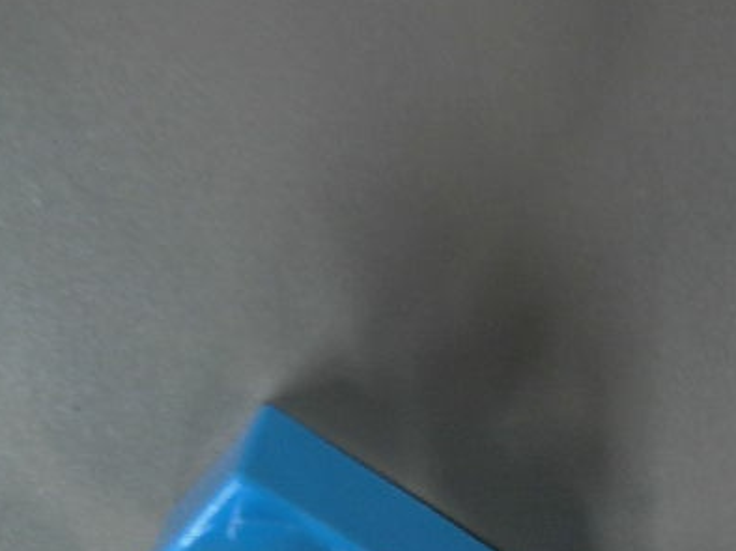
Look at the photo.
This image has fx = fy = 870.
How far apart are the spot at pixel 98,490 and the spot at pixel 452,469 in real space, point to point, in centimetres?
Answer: About 6.3 cm.
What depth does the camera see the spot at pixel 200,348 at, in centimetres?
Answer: Its depth is about 14.0 cm.
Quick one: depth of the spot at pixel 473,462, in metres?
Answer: Depth: 0.144 m.
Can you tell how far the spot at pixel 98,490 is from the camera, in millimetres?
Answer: The spot at pixel 98,490 sits about 155 mm away.
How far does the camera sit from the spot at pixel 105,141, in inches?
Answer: Around 4.9 in.
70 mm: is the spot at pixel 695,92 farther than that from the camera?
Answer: yes
